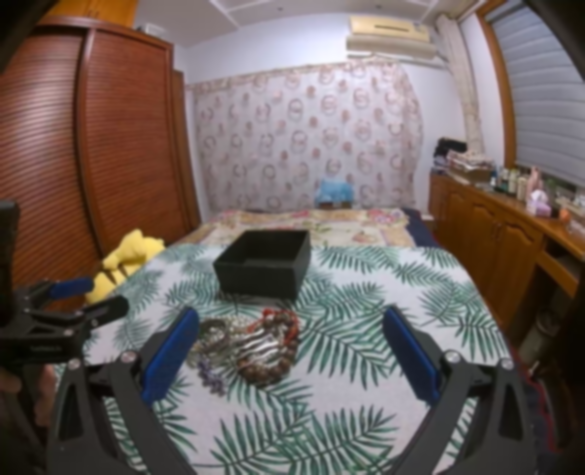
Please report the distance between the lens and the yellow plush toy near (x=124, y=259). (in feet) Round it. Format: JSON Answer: {"result_ft": 2}
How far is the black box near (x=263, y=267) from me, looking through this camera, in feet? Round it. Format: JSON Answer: {"result_ft": 1}
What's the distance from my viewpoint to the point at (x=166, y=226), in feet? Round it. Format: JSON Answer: {"result_ft": 4}
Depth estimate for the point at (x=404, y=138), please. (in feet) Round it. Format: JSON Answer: {"result_ft": 6}
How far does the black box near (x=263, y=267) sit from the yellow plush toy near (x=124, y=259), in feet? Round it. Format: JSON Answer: {"result_ft": 2}
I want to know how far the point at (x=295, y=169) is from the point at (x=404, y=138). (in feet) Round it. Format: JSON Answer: {"result_ft": 4}
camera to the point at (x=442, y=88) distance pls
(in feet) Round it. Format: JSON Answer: {"result_ft": 5}
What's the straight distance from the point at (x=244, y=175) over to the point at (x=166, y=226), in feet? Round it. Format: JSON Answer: {"result_ft": 4}
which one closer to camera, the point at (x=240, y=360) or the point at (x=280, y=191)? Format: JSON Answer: {"result": "point at (x=240, y=360)"}
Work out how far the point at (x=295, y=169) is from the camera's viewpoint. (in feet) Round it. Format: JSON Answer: {"result_ft": 7}
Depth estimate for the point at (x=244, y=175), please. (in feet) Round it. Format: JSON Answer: {"result_ft": 7}
